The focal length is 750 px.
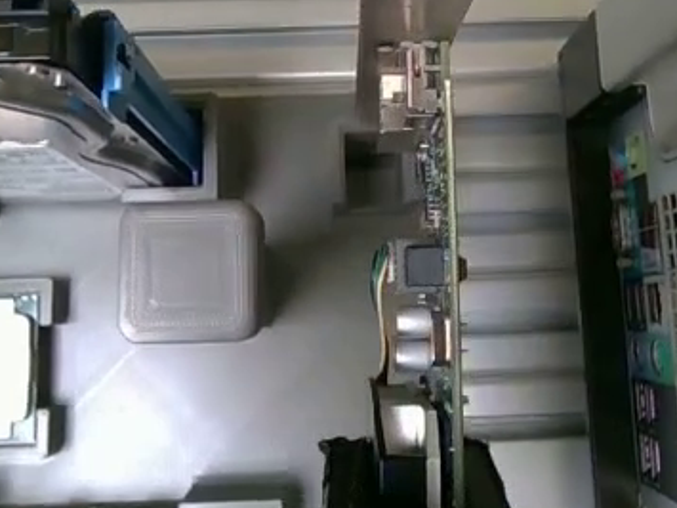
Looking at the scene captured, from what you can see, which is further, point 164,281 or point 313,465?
point 313,465

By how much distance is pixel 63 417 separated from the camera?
291 millimetres

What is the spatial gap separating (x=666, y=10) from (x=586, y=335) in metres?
0.127

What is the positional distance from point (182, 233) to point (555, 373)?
191 mm

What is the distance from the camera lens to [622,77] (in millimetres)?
236

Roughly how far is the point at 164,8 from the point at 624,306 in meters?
0.220

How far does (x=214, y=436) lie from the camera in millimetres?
291

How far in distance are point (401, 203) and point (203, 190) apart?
0.078 m

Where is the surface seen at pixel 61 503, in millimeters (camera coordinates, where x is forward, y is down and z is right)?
(289, 92, -103)

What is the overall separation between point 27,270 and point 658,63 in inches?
9.38

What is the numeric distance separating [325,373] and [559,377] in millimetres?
91

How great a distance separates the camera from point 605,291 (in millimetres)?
281

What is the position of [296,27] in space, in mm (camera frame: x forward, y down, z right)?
(309, -95, -18)

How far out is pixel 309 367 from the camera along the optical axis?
0.960 feet

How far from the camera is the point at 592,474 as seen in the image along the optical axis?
283 mm

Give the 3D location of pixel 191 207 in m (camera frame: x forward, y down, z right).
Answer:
(0.155, -0.010, -0.030)

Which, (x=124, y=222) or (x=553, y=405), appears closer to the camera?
(x=124, y=222)

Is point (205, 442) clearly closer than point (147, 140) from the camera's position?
No

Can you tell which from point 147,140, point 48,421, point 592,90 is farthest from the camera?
point 48,421

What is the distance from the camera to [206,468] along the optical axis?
0.290m

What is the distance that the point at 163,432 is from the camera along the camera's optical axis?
0.954 feet

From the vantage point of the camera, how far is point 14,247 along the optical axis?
0.967 feet

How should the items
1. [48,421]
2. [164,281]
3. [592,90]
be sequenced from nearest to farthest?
[164,281] → [592,90] → [48,421]
